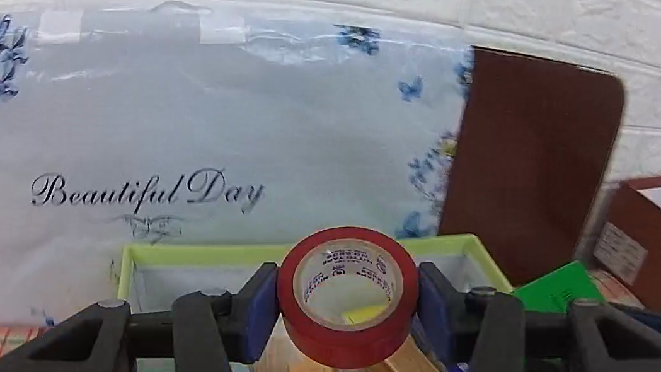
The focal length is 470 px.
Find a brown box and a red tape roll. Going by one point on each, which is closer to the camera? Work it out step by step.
Brown box: at (651, 251), depth ≈ 44.3 cm
Red tape roll: at (360, 256), depth ≈ 15.4 cm
Comparison: 15.4 < 44.3
Closer to the camera: red tape roll
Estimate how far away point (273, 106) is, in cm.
31.1
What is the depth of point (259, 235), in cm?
34.8
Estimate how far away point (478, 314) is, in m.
0.109
